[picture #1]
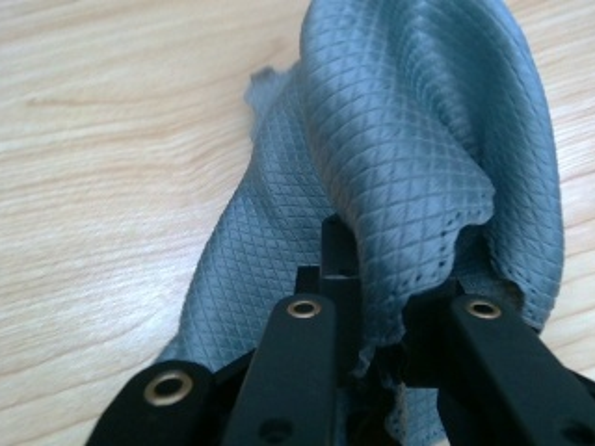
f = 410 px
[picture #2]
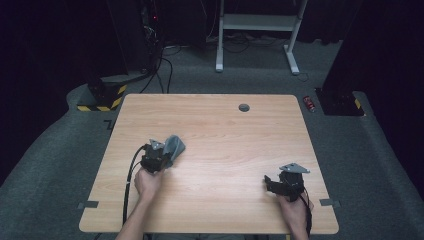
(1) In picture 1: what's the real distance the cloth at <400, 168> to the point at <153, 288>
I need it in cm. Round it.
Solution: 8 centimeters
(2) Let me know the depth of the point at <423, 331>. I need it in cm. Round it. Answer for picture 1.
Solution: 8 centimeters
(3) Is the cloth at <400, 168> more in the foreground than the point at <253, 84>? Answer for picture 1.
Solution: yes
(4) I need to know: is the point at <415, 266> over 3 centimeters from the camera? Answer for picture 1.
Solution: yes
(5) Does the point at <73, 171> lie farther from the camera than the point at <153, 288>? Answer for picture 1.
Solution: yes
